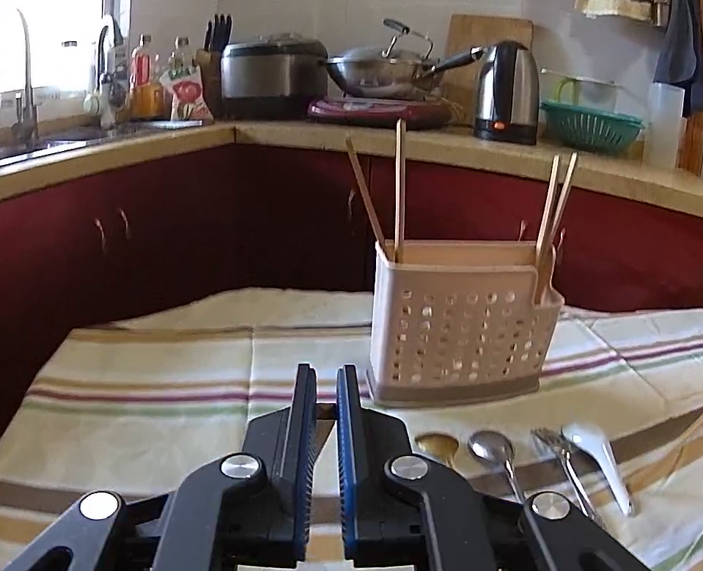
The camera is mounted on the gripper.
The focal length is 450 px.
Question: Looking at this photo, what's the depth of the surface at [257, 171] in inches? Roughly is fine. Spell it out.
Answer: forty inches

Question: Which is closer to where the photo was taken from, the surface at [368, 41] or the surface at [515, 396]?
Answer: the surface at [515, 396]

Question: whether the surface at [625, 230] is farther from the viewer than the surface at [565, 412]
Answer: yes

